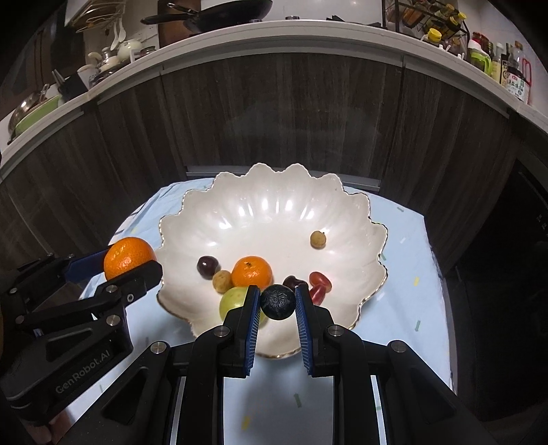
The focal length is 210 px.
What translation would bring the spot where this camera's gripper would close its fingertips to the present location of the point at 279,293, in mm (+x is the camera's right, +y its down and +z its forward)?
(0, -4, -12)

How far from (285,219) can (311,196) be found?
0.055 metres

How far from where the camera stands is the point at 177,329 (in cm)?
22.3

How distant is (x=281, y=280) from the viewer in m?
0.264

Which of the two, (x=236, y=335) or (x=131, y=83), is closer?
(x=236, y=335)

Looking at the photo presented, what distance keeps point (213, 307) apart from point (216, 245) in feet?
0.334

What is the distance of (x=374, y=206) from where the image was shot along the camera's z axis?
0.352 m

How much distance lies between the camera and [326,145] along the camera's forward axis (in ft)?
1.565

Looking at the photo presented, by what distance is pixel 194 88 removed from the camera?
0.411 metres

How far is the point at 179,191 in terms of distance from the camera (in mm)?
414

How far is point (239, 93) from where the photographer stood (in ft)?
1.357

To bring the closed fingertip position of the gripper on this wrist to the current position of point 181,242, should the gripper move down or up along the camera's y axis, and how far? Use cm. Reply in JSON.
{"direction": "up", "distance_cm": 2.7}

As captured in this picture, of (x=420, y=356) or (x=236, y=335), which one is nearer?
(x=236, y=335)

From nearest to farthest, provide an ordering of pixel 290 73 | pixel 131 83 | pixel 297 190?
pixel 297 190 < pixel 290 73 < pixel 131 83

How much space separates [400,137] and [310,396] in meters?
0.529

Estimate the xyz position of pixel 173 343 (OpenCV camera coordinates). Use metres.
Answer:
(-0.125, 0.130, 0.209)

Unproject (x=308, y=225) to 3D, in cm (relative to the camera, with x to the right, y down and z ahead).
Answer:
(4.7, -1.5, 32.0)

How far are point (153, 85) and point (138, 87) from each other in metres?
0.065

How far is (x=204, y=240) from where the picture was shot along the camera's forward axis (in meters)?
0.302

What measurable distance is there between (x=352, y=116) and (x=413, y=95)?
163mm

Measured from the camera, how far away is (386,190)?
52.2 cm

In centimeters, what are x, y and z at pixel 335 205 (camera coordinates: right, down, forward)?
(8.5, -4.4, 30.0)

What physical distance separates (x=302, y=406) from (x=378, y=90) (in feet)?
1.818

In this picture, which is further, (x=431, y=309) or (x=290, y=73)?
(x=290, y=73)

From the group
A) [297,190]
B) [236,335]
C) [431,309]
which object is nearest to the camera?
[236,335]

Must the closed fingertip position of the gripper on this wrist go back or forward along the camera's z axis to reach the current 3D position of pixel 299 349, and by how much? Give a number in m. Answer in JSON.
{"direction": "forward", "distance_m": 0.026}

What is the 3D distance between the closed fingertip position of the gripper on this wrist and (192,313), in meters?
0.125
